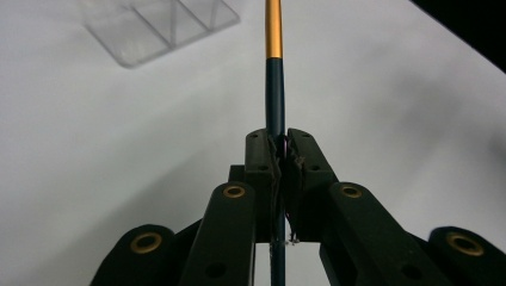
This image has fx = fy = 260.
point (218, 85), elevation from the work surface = 0.0 inches
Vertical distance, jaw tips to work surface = 2.7 inches
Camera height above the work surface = 6.6 inches
